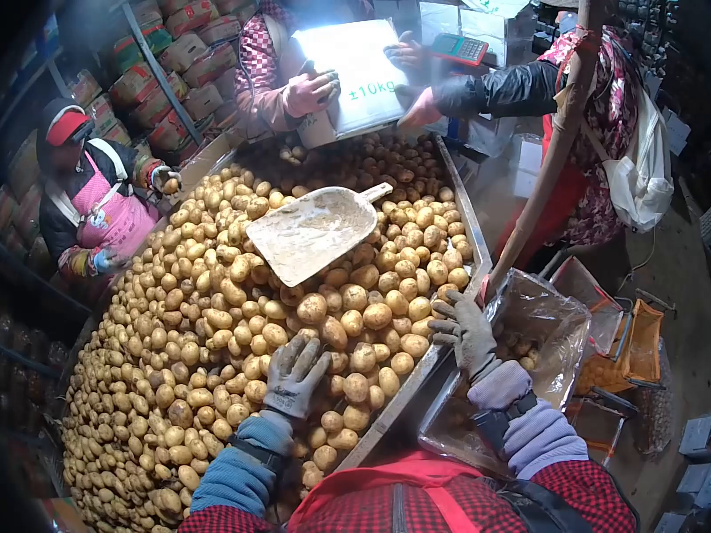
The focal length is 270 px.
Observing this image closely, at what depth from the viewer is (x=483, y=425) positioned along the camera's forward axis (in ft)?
1.040

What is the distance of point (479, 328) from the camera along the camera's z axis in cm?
38.9

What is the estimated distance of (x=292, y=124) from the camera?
1.881 ft

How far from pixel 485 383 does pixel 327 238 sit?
1.360 ft

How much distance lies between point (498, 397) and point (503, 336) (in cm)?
41.9

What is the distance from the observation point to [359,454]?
0.396 m

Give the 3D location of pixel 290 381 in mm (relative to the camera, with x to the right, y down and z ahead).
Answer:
(-109, 186, 409)

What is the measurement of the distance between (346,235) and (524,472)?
0.558 metres

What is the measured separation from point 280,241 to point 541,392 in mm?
653

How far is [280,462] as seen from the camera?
348 mm

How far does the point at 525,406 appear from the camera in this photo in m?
0.311

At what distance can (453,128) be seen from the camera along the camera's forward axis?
1269 millimetres

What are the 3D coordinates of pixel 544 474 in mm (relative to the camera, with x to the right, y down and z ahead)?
(225, 258, 198)

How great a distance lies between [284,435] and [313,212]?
1.476 feet

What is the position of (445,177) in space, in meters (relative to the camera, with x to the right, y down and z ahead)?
(0.257, -0.261, 0.732)

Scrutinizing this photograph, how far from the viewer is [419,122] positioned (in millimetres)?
570

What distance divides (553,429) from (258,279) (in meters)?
0.609

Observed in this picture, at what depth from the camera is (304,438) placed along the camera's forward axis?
0.470m
